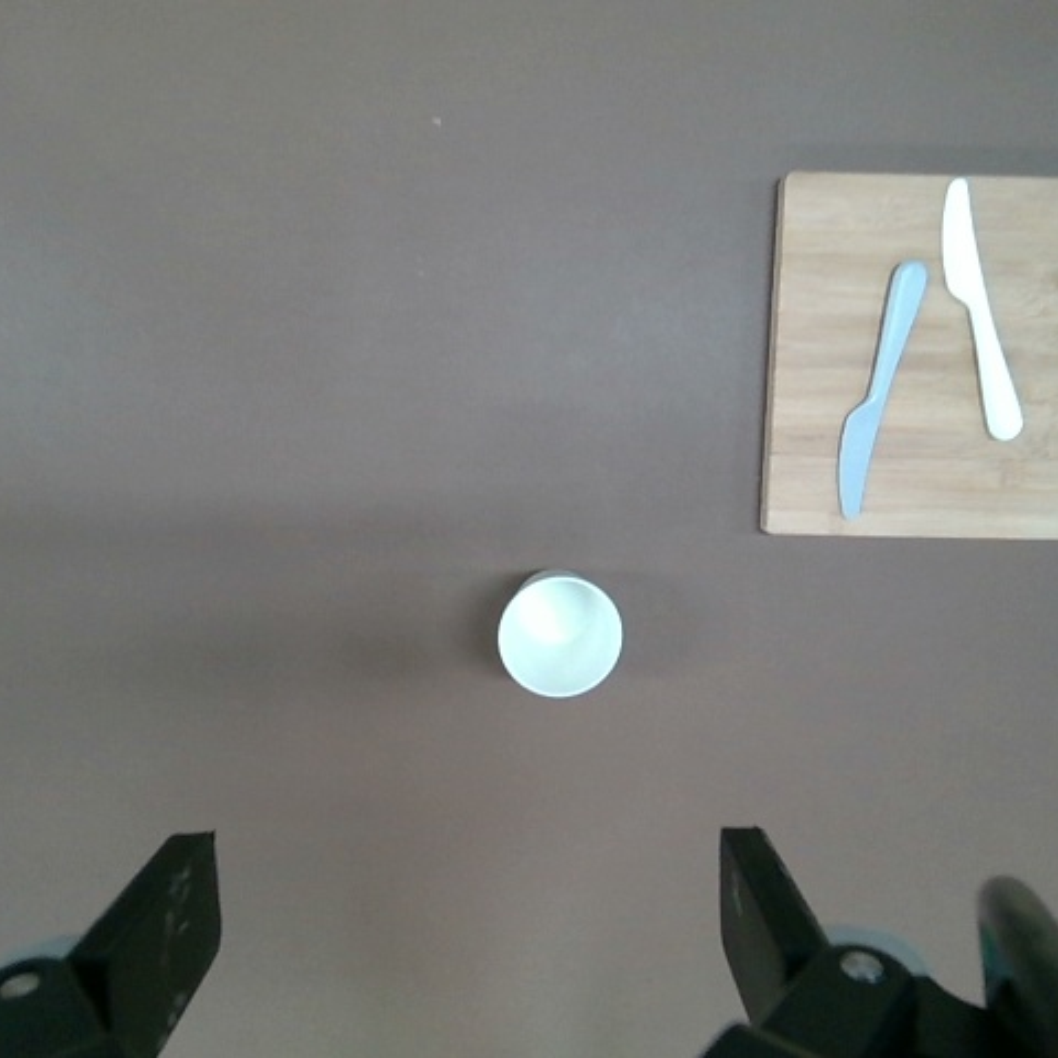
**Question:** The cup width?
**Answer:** Approx. 7.8 centimetres.

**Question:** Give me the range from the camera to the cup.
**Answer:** Approx. 54.0 centimetres.

